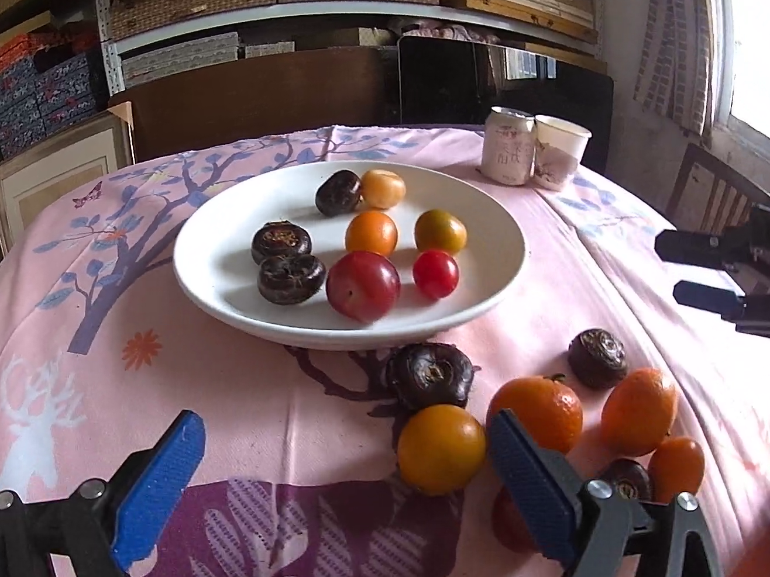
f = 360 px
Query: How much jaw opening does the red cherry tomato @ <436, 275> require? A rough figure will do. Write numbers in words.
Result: Three centimetres.
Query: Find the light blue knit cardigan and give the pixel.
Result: Not found.
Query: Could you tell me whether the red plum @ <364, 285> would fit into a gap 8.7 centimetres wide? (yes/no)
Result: Yes.
